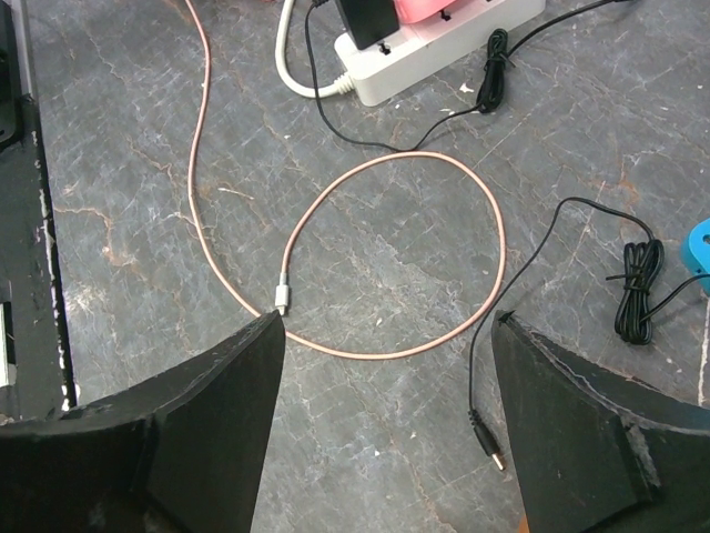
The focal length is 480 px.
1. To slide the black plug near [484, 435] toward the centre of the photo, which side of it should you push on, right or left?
Right
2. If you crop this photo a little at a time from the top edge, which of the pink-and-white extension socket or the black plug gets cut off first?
The pink-and-white extension socket
